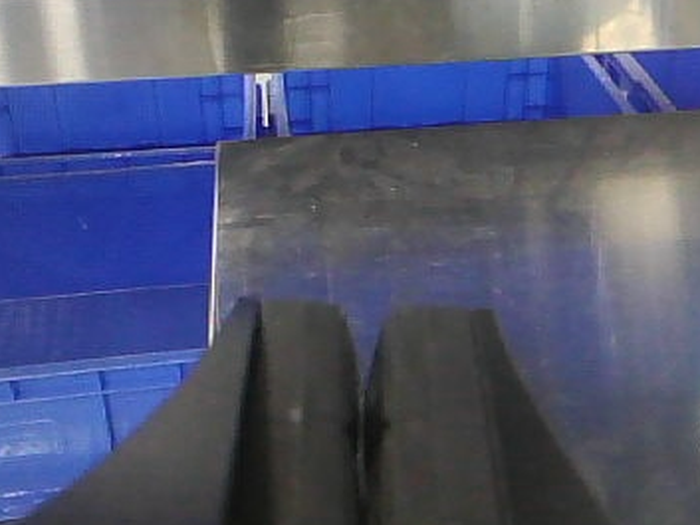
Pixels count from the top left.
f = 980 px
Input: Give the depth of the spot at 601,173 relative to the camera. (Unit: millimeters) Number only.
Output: 566
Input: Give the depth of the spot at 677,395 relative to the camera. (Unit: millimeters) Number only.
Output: 421
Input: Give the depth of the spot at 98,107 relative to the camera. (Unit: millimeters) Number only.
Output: 1388
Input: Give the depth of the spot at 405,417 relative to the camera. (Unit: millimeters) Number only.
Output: 94
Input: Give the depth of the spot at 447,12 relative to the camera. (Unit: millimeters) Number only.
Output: 569
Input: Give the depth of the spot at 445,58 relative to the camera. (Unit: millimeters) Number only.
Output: 587
